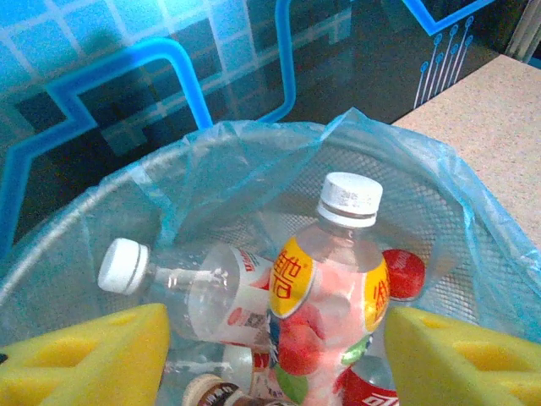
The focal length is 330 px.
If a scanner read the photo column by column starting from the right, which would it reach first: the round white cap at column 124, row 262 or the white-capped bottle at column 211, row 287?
The white-capped bottle

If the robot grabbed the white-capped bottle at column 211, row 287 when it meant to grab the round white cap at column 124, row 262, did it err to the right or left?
Right

